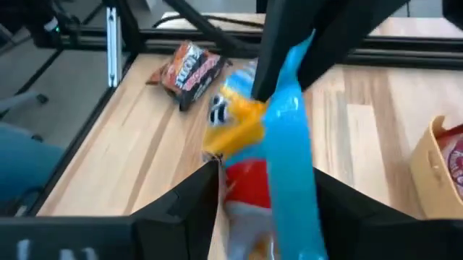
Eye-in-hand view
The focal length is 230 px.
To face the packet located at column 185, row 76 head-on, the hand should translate 99 mm left and 1 mm up.
